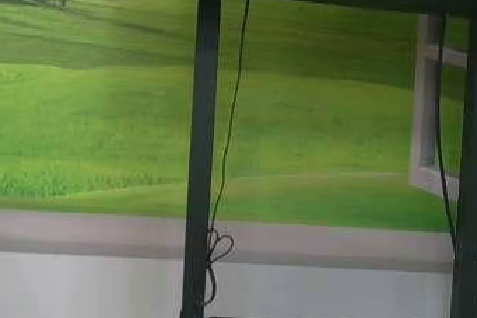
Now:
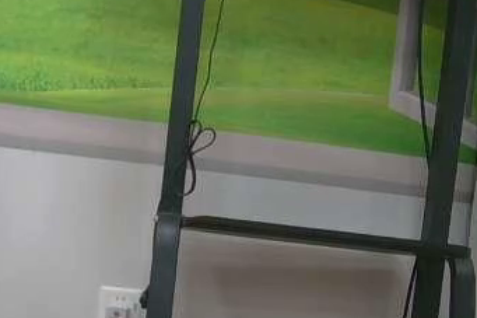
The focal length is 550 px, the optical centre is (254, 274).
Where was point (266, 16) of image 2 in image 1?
[279, 102]
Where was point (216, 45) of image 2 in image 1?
[231, 136]
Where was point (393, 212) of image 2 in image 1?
[420, 289]
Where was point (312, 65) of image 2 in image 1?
[329, 147]
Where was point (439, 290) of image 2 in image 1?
out of view
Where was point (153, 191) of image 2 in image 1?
[174, 289]
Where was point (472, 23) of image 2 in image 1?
out of view
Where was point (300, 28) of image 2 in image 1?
[314, 112]
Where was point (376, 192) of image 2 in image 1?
[402, 271]
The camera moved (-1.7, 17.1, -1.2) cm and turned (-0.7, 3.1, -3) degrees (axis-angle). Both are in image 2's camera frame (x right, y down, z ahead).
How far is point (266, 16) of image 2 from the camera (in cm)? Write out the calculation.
Same point in image 1: (279, 102)
Lens distortion: small
Without the rotation = (279, 102) rotated by (0.7, -3.1, 3) degrees = (258, 96)
Disparity in y = 96 - 16 = 80 px
Pixels from centre = 96 - 274 = -178 px
Depth = (focal length * move down - pixels from centre * move ahead) / disparity = (550 * 17.1 - (-178) * (-1.2)) / 80 = (9405 - 213.6) / 80 = 9191.4 / 80 = 114.9 cm
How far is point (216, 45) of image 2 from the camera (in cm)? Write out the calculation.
Same point in image 1: (231, 136)
Lens distortion: small
Without the rotation = (231, 136) rotated by (0.7, -3.1, 3) degrees = (208, 127)
Disparity in y = 127 - 45 = 82 px
Pixels from centre = 127 - 274 = -147 px
Depth = (focal length * move down - pixels from centre * move ahead) / disparity = (550 * 17.1 - (-147) * (-1.2)) / 82 = (9405 - 176.4) / 82 = 9228.6 / 82 = 112.5 cm
